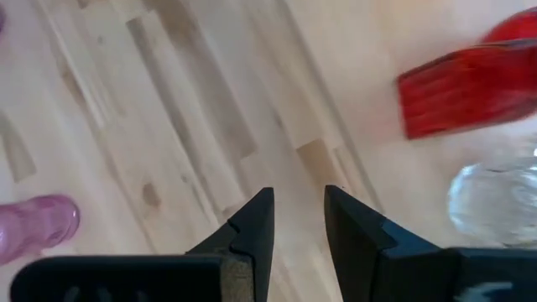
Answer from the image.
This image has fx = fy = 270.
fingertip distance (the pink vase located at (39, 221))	32.9 cm.
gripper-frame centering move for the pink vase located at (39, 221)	Left: 26.6 cm; down: 11.9 cm.
